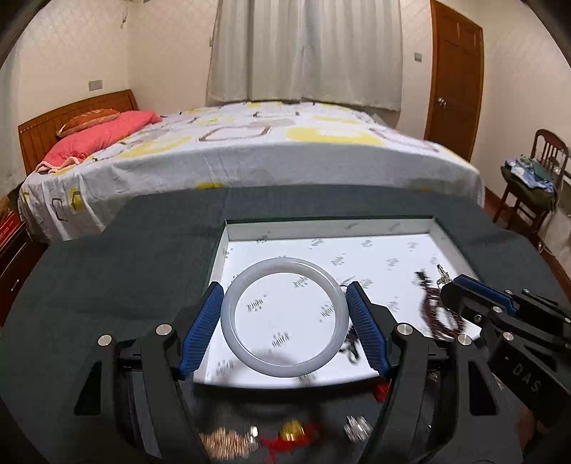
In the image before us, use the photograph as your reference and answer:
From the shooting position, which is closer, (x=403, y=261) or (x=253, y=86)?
(x=403, y=261)

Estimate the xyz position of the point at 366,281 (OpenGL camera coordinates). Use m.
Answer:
(0.095, -0.059, -0.244)

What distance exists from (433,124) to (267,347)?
2.391 metres

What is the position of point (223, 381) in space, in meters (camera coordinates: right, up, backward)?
(-0.053, -0.130, -0.151)

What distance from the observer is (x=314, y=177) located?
1.636ft

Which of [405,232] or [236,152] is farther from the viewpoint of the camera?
[236,152]

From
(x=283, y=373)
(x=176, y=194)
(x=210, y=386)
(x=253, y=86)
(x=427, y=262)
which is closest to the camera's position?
(x=283, y=373)

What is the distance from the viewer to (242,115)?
3.283 ft

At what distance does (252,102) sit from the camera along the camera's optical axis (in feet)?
5.073

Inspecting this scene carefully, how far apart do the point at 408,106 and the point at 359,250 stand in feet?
6.696

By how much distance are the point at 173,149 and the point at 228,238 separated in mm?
401

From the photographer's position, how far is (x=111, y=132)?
83.8cm

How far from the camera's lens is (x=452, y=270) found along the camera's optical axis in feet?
0.808

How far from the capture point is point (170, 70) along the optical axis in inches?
53.72

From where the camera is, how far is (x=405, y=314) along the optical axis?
202 millimetres

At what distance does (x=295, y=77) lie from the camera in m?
1.425

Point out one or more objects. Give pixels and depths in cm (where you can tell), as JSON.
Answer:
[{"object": "pale jade bangle", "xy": [228, 314]}, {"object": "gold bead", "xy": [292, 430]}, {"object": "shallow white box", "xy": [321, 228], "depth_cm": 30.0}, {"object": "chair", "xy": [531, 195]}, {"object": "dark grey cloth", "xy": [125, 257], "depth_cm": 27.1}, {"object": "bed", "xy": [249, 150], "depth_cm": 48.4}]

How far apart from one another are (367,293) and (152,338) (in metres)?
0.220
